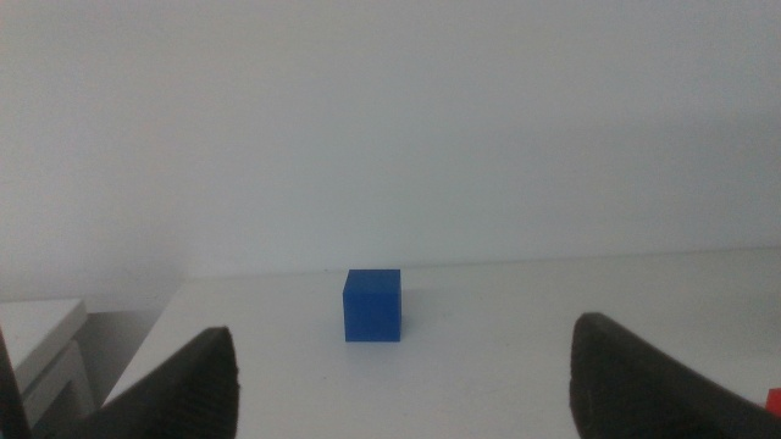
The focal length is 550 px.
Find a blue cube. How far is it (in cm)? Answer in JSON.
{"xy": [372, 285], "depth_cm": 51.1}
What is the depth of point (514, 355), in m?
0.491
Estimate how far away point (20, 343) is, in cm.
53.5
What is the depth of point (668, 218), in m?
0.663
